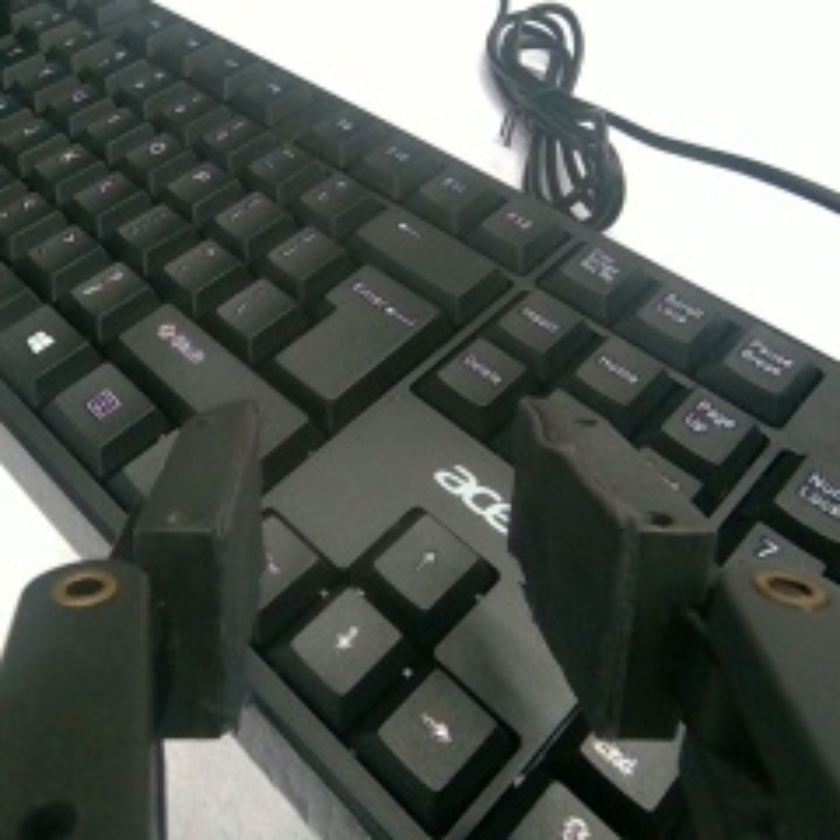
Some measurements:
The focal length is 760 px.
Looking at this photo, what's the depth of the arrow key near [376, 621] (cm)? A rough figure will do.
That's 12 cm.
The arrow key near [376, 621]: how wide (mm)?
The arrow key near [376, 621]: about 17 mm.
